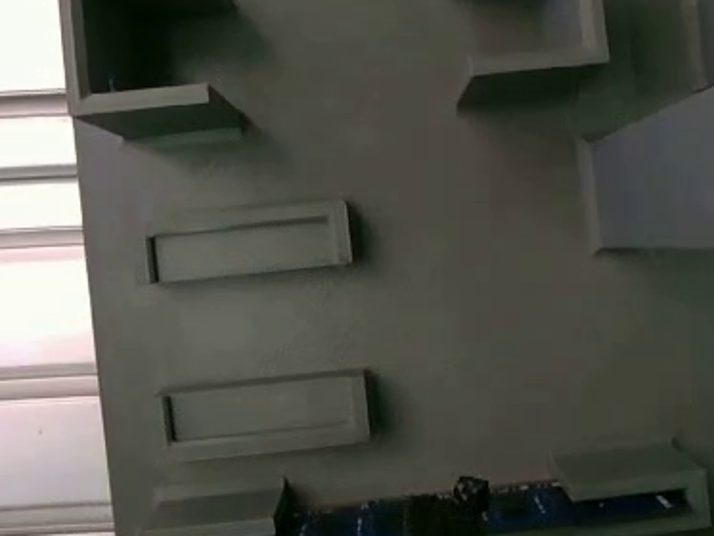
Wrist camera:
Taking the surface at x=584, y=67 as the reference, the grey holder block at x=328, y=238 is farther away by 2.9 cm.
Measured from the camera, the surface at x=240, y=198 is 21.2 cm away.
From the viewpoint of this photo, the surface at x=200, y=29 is 21.1 cm away.
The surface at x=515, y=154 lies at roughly 21.0 cm from the camera.
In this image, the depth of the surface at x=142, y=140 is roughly 21.3 cm.
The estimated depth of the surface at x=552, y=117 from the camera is 20.9 cm.
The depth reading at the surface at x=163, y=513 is 20.4 cm.
